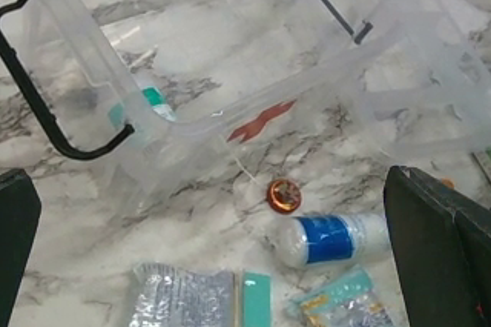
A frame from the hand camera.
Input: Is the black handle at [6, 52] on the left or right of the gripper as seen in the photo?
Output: Left.
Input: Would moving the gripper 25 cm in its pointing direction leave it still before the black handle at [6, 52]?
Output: Nope.
